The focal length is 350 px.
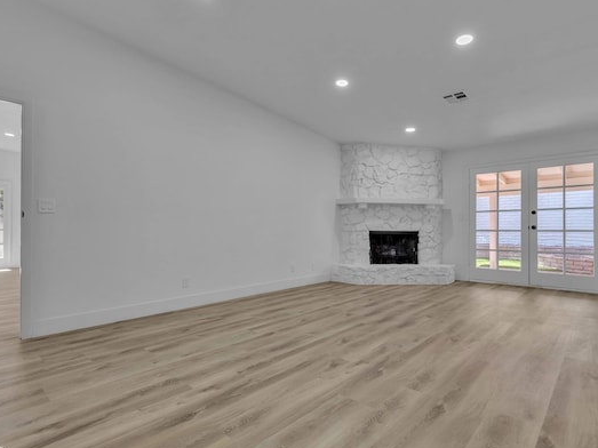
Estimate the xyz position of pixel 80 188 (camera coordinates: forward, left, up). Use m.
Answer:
(3.17, 1.98, 0.33)

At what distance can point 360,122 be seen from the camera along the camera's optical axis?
545 cm

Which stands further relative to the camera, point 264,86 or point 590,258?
point 590,258

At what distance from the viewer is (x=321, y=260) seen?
616cm

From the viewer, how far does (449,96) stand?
4.29 m

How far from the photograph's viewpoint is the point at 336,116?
518cm

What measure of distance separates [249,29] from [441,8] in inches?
62.5

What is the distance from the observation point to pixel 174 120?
12.8ft

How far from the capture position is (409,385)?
6.63 feet

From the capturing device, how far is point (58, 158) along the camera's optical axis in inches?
120

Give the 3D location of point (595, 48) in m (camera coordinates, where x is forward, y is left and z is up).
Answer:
(3.10, -2.71, 1.61)

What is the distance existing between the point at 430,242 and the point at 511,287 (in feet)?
5.10

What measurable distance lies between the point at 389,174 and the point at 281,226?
2658mm

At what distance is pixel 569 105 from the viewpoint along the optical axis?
4.46 metres

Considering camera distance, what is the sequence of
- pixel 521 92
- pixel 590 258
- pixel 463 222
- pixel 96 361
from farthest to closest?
1. pixel 463 222
2. pixel 590 258
3. pixel 521 92
4. pixel 96 361

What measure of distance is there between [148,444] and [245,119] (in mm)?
4013

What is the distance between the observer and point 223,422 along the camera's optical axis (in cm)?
163

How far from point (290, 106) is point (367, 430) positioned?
13.8 ft

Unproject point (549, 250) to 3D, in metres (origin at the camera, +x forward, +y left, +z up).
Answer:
(5.66, -4.16, -0.44)

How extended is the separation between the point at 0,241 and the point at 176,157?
277 inches

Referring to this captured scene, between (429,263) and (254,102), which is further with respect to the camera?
(429,263)

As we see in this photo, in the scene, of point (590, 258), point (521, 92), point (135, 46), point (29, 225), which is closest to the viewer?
point (29, 225)

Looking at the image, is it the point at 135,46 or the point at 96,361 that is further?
the point at 135,46
